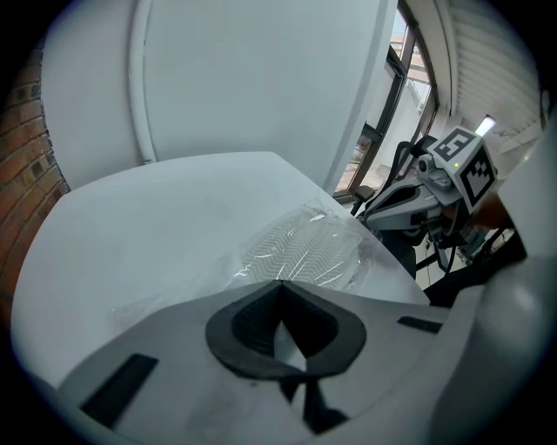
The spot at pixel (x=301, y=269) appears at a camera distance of 5.9 inches.
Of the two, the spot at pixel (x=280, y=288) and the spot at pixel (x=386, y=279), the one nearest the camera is the spot at pixel (x=280, y=288).
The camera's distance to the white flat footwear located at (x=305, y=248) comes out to 6.8 inches.
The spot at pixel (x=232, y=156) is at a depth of 14.7 inches.
